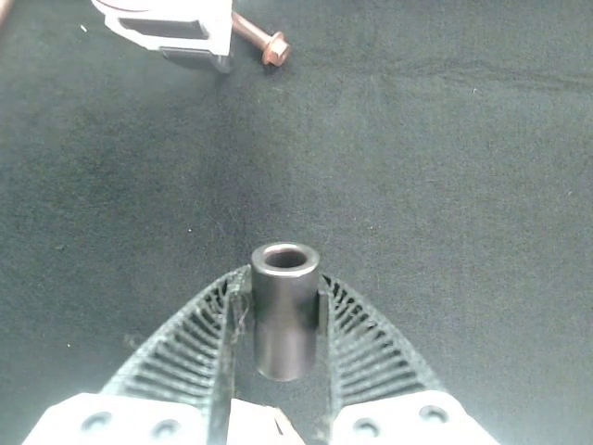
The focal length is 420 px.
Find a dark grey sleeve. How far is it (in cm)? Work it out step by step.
Position in the image: (284, 308)
Endpoints: (284, 242), (288, 380)
Size in the image = sqrt((288 - 284)^2 + (380 - 242)^2) = 138 px
Real size ≈ 4.2 cm
Distance = focal length * real size / size in the image = 420 * 4.2 / 138 = 12.8 cm
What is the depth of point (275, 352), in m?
0.126
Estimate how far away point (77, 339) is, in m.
0.223
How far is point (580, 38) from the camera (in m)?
0.297
